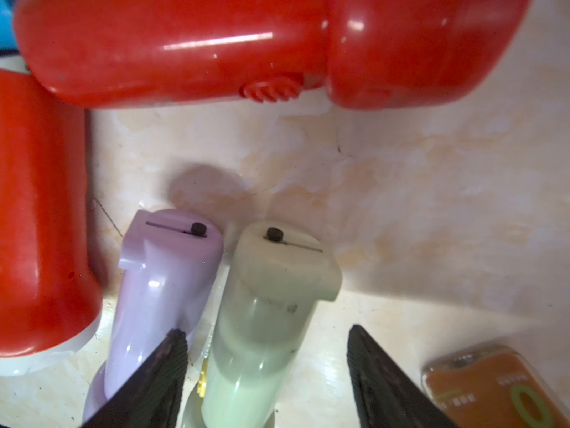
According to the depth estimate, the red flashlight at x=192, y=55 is 57 millimetres from the camera.
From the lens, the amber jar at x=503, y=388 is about 103 millimetres away.
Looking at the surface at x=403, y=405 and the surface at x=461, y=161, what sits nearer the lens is the surface at x=403, y=405.
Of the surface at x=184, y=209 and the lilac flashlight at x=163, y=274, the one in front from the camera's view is the lilac flashlight at x=163, y=274.
